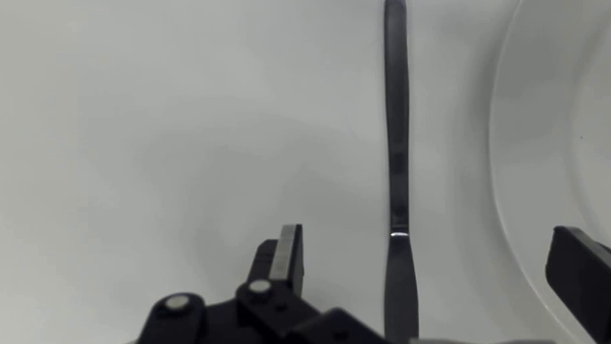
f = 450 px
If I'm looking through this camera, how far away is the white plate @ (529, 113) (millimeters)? Maybe 201 millimeters.
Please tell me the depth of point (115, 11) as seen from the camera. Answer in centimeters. It's about 22.8 centimeters away.
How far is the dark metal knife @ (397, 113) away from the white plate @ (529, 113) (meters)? 0.060 meters
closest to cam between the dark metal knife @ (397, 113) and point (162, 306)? Point (162, 306) is nearer the lens.
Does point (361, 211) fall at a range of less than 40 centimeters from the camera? yes
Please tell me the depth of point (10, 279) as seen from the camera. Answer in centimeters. About 23.4 centimeters.
